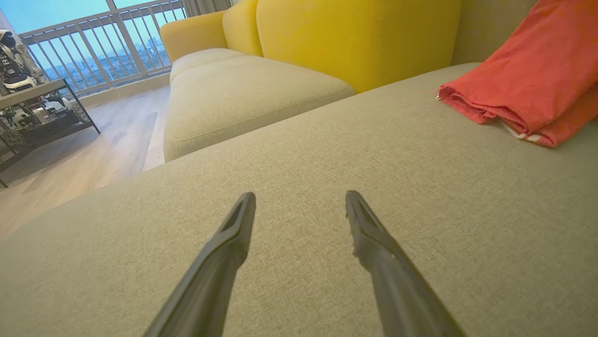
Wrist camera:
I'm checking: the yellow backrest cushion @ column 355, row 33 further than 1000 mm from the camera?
No
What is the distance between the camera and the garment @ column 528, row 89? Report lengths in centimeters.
About 25.2 cm
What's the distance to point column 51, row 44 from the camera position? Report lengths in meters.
About 2.594 m
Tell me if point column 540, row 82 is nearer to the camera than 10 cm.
No
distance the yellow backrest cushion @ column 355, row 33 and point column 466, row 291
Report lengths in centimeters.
About 68.5 cm
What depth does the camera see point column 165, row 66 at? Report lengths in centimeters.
About 320.1 cm
